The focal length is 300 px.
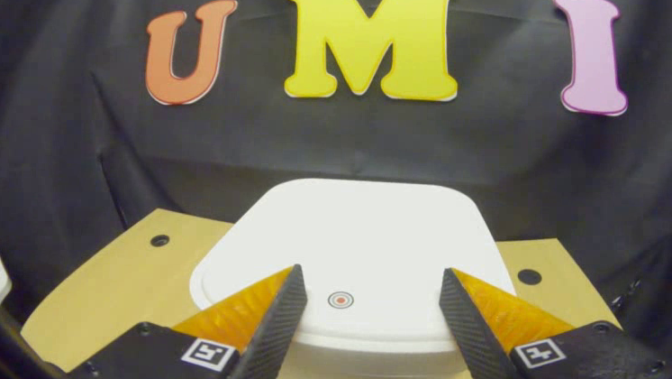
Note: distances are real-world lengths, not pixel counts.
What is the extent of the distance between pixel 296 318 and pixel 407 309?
60 millimetres

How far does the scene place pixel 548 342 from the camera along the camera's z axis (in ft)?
0.203

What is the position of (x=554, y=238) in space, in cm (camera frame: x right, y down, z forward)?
(53.0, 15.4, 55.6)

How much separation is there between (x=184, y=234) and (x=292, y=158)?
356 millimetres

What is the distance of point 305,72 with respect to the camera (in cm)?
52.8

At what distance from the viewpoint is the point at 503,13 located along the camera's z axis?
37.6 cm

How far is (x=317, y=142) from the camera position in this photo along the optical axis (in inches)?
22.64

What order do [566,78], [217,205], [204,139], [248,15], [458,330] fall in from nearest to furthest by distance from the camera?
[458,330]
[566,78]
[248,15]
[204,139]
[217,205]

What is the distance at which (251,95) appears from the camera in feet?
1.879

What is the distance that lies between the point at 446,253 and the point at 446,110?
387 millimetres

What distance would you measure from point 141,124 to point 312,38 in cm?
55.3

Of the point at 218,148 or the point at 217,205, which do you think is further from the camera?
the point at 217,205

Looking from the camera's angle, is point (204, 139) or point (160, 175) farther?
point (160, 175)

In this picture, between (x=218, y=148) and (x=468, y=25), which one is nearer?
(x=468, y=25)

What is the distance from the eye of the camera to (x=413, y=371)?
0.438 feet

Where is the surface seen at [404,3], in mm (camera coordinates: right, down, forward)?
(117, -395, 426)

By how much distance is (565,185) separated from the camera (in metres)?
0.475

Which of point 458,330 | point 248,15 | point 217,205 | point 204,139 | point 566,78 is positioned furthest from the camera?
point 217,205

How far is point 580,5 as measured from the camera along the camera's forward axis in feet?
0.937

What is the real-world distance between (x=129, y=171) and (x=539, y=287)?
113.2 cm

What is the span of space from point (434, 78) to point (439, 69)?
23 mm

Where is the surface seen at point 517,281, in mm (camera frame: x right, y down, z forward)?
(346, 217, 460)

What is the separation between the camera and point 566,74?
37.0 cm
